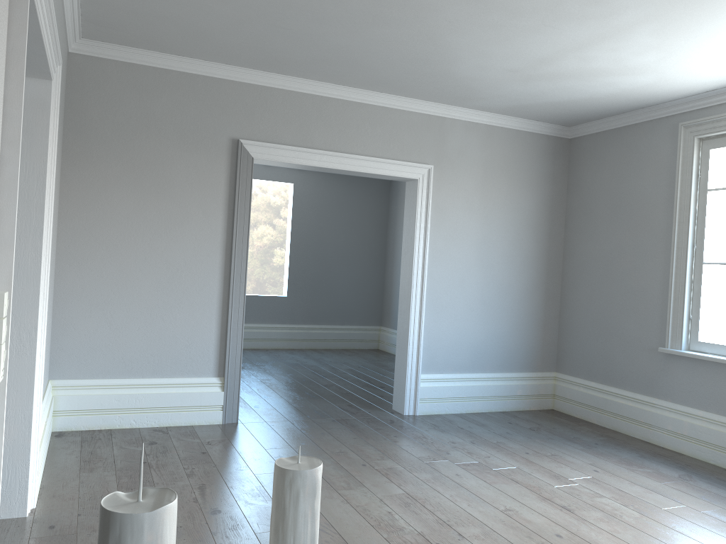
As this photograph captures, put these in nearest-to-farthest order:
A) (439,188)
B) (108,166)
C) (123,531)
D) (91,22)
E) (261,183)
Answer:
1. (123,531)
2. (91,22)
3. (108,166)
4. (439,188)
5. (261,183)

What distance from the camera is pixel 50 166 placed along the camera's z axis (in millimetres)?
3050

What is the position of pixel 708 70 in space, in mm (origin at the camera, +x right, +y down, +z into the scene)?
(2332, -1333, 4241)

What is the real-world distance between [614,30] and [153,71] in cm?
315

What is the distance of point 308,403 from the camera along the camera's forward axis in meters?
5.73

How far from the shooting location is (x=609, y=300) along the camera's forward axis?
559cm

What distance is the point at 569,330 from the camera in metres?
6.03

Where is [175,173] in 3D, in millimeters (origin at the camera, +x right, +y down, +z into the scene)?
(-1400, -703, 4694)

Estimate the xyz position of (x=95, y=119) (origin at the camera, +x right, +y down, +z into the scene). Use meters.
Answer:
(-1.90, -1.06, 4.47)

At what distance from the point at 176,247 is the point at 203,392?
3.66 ft

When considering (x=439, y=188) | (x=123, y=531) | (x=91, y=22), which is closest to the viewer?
(x=123, y=531)

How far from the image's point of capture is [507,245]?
5903 millimetres

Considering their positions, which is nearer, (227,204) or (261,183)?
(227,204)

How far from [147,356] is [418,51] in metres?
2.91

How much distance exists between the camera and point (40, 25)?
2234 mm

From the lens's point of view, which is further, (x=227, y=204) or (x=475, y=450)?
(x=227, y=204)

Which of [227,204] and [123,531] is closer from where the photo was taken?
[123,531]

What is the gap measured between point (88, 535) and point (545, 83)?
13.6 ft

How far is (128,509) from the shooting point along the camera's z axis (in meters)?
0.23

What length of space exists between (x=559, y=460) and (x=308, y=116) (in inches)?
127

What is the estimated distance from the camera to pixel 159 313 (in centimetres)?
468

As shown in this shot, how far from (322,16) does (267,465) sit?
108 inches

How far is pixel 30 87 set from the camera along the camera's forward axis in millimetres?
2931
